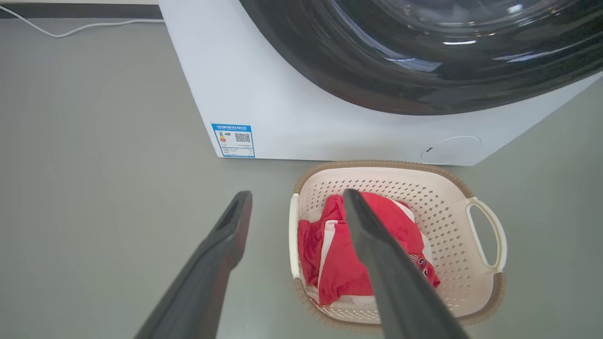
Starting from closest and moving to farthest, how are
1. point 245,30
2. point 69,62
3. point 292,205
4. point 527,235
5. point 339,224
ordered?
point 245,30 < point 292,205 < point 339,224 < point 527,235 < point 69,62

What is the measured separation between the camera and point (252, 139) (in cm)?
44.1

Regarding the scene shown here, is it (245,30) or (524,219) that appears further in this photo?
(524,219)

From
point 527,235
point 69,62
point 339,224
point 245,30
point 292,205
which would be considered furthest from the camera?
point 69,62

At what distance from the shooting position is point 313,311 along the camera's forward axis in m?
0.269

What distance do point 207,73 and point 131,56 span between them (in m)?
0.555

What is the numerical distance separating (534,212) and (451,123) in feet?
1.264

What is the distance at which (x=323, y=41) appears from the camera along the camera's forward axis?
9.52 inches

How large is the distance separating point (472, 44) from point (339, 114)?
187 mm

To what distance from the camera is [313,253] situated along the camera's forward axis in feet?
1.351

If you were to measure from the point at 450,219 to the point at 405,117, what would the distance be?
0.643ft

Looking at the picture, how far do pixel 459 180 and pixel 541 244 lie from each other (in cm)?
34.2

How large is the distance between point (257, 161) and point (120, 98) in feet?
1.353

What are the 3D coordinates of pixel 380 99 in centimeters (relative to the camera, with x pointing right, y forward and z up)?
(10.8, 30.2, 8.3)

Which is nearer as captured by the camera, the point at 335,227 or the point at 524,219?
the point at 335,227

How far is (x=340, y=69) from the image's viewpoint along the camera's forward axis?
26.8 cm

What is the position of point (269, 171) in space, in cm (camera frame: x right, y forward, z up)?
(-6.7, 51.8, -2.0)

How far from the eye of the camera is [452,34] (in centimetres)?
24.4

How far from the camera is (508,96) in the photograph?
0.281 m

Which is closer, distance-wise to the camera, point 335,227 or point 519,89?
point 519,89

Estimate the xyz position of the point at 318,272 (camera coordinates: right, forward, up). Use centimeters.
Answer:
(3.4, 39.4, -19.1)

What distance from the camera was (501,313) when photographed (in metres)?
0.413

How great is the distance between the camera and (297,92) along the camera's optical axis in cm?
33.5
